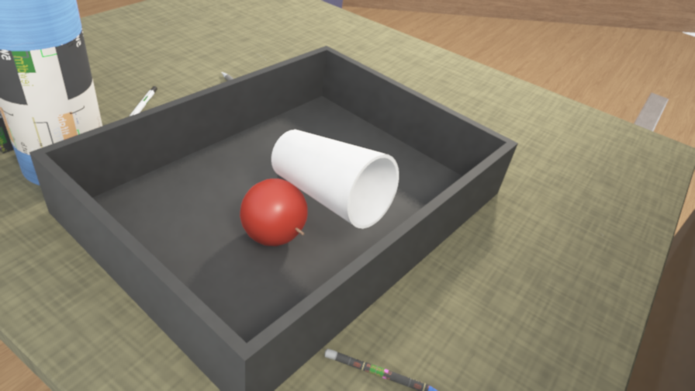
distance from the cup at <338, 175> to the spot at pixel <45, 11> is roughly 29 cm
The segment joining the spot at pixel <480, 374> and the spot at pixel <229, 309> has a length of 22 cm.
The direct distance between the spot at pixel <297, 19> and the spot at pixel <88, 39> works out to 36 cm.
From where the picture was taken, the spot at pixel <403, 376> is about 43 cm away.
The depth of the cup at <338, 175> is 45 cm.
The distance separating the spot at pixel <403, 376> and the spot at pixel <264, 167> is roughly 30 cm.
The z-distance from the camera to the spot at pixel <264, 167> is 62 cm.
